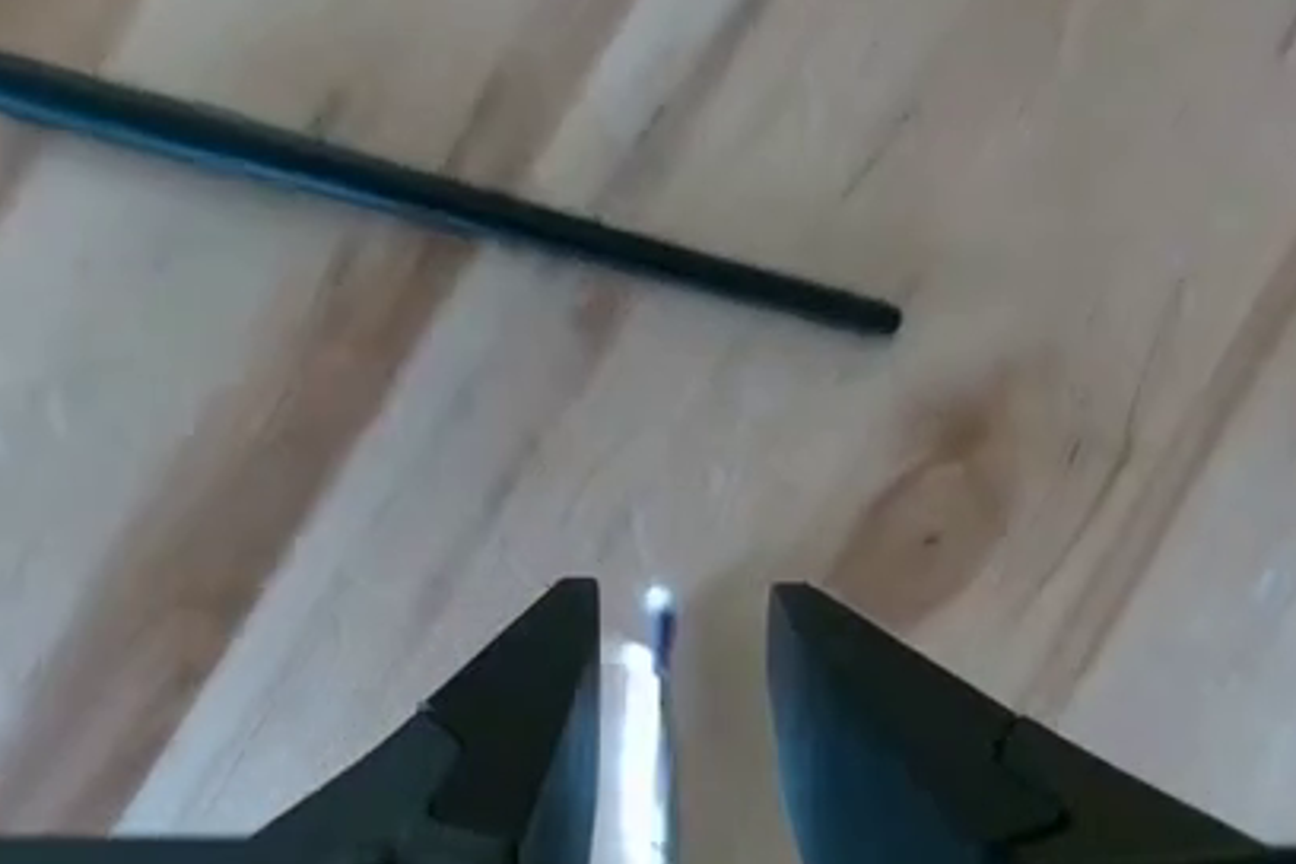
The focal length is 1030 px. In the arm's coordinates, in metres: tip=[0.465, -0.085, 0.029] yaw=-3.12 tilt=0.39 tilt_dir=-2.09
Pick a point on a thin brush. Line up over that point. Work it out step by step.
Thin brush: pixel (646, 744)
Going straight down, the gripper lands at: (666, 616)
Gap right in the picture ≈ -0.002 m
Gap up in the picture ≈ -0.016 m
Picture right, in the arm's axes = (cos(yaw), sin(yaw)) = (cos(-3.12), sin(-3.12)) = (-1.000, -0.022)
Picture up, in the arm's axes = (-sin(yaw), cos(yaw)) = (0.022, -1.000)
Move = gap right · picture right + gap up · picture up = -0.002 · (-1.000, -0.022) + (-0.016) · (0.022, -1.000) = (0.002, 0.016) m
Goal = tip + move = (0.465, -0.085) + (0.002, 0.016) = (0.467, -0.069) m
Length of the move = √(0.002² + 0.016²) = 0.016 m
Already lined up (within 0.02 m)? 0.016 < 0.02, so yes
